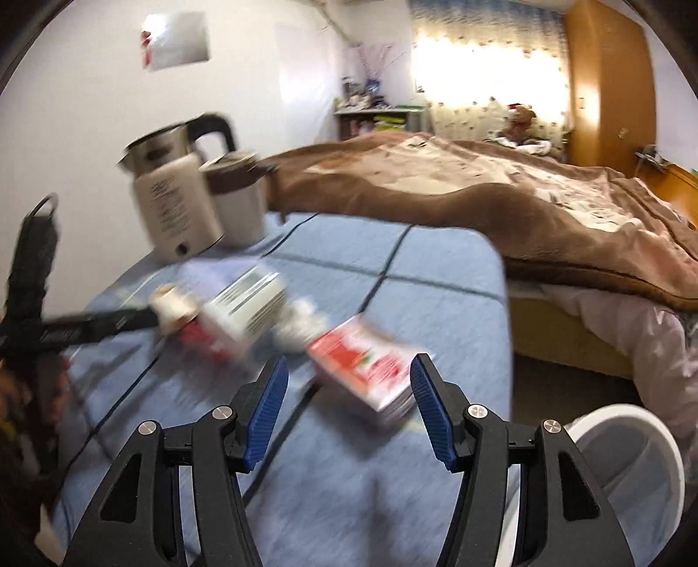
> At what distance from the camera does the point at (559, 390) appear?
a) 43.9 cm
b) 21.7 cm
a)
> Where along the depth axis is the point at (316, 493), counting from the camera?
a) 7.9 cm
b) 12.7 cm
b)
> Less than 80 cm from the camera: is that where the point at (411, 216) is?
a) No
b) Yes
b)
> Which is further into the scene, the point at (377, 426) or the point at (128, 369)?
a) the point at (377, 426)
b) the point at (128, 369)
b)
